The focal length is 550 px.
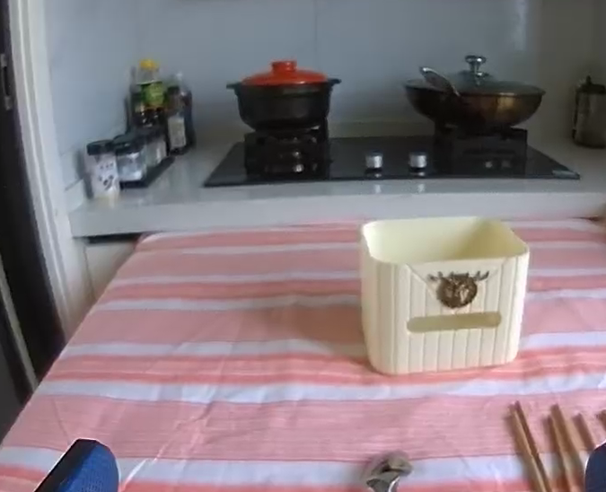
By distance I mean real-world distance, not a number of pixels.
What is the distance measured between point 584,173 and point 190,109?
99.9 cm

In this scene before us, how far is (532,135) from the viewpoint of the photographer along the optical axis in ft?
4.76

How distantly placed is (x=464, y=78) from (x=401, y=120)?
336mm

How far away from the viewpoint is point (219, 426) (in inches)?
19.19

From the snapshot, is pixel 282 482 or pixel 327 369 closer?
pixel 282 482

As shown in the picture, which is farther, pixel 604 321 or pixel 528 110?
pixel 528 110

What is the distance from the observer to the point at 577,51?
1.37 metres

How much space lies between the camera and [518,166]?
1.10 metres

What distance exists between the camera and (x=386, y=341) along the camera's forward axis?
0.54 meters

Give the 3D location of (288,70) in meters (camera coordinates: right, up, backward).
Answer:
(-0.035, 0.383, -1.169)

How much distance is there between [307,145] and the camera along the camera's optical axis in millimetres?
1189

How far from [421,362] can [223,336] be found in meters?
0.23

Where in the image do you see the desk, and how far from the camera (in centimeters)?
(192, 322), 67.1 centimeters

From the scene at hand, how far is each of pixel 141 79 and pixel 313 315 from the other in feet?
3.10

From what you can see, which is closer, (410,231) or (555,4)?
(410,231)

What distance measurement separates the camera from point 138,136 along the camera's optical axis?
1.13 metres

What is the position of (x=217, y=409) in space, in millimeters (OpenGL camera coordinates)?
(-83, -155, -512)

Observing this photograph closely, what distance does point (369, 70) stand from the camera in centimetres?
143.1
